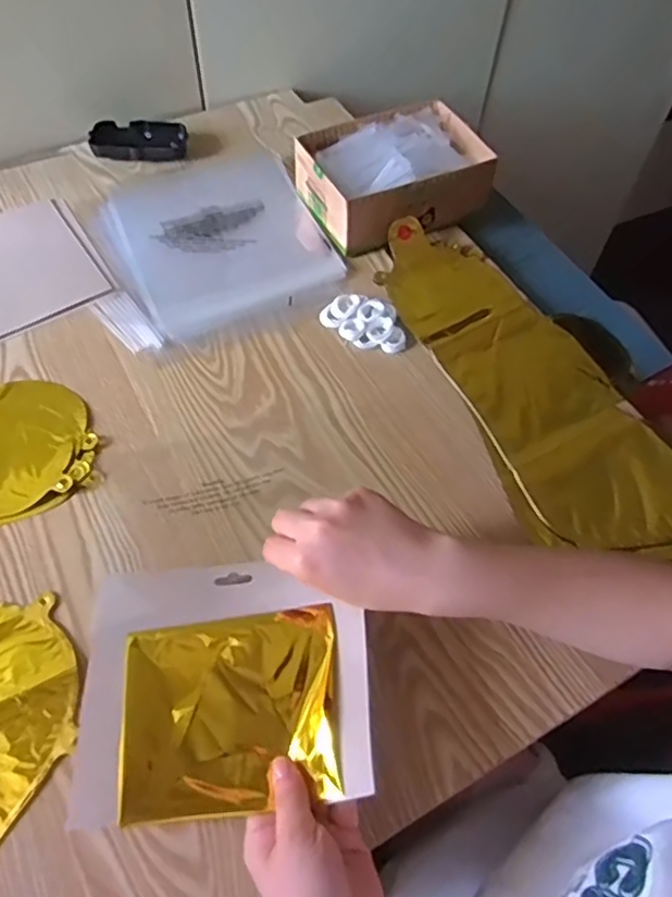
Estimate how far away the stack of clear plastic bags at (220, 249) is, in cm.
69.4
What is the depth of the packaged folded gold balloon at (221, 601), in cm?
43.6
